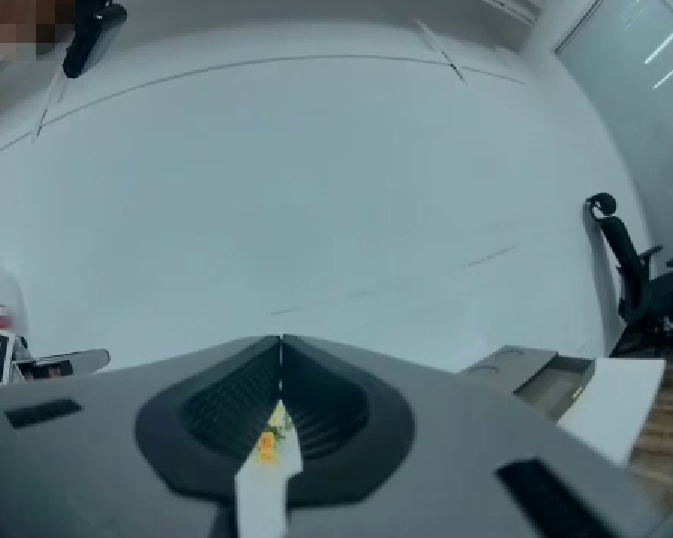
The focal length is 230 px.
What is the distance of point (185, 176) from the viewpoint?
1.888 feet

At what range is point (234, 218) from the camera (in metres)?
0.61

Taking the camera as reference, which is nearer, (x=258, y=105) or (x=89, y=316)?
(x=89, y=316)

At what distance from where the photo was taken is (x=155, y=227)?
541mm

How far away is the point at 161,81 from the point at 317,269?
102.2cm

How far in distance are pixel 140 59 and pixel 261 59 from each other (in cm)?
65.0

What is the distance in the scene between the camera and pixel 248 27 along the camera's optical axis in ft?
2.27

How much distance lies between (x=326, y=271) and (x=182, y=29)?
4.754ft

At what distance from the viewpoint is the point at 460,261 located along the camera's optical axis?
78.0 cm

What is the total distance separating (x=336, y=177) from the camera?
2.298 feet

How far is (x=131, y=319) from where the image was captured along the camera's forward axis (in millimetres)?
506

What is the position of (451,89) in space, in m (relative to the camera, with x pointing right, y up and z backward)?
(0.643, 0.862, -0.914)

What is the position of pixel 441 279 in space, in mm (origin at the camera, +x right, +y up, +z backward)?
(345, -41, -752)

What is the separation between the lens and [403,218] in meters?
0.74

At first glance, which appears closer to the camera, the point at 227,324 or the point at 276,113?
the point at 227,324

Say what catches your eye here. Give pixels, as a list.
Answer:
- office chair [639,271]

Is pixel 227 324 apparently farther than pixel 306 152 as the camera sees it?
No

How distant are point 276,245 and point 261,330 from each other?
0.25 meters
